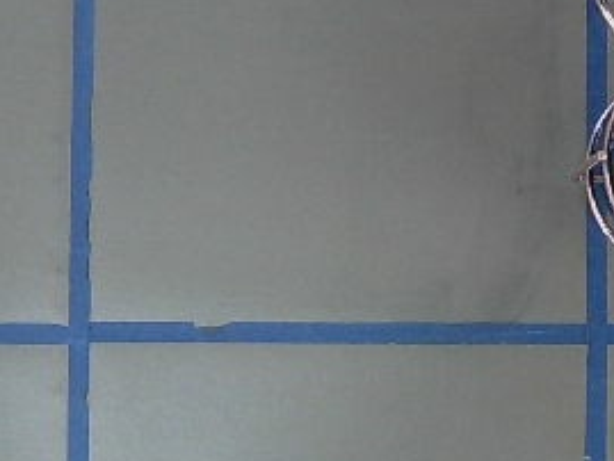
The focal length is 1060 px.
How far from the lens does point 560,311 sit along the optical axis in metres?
0.482

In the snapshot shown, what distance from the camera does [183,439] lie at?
51.2 centimetres

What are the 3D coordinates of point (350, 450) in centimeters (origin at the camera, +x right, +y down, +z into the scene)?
(2.0, 10.3, 49.8)

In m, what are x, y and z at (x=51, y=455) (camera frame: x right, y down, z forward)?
(-0.118, 0.106, 0.523)

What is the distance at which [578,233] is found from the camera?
48.1 cm

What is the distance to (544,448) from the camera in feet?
1.584

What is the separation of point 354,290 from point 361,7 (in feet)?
0.436

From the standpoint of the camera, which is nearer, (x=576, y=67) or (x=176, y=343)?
(x=576, y=67)

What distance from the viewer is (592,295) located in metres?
0.479

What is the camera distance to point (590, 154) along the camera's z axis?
474 millimetres

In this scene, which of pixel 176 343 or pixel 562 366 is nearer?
pixel 562 366

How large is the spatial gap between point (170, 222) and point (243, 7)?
106 millimetres

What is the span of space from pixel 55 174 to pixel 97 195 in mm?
22

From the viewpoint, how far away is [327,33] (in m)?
0.501

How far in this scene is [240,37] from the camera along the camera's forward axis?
50.8 cm

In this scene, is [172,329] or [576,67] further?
[172,329]

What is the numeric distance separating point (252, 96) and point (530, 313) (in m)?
0.166

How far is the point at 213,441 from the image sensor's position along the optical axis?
0.509 metres

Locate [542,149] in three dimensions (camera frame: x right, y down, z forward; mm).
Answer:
(109, -38, 484)

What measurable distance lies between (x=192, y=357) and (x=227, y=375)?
1.8 cm

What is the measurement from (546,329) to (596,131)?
3.76 inches
